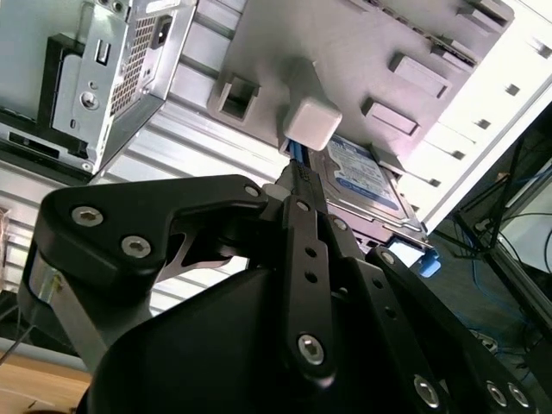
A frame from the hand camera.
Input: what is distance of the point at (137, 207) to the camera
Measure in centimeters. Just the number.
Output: 8.4
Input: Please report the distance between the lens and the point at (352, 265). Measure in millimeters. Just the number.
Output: 99
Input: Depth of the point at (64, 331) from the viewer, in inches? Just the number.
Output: 3.2
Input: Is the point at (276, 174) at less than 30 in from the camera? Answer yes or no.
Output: yes
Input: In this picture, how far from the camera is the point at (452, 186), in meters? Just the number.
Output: 0.399
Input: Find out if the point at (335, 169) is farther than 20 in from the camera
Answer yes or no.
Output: no
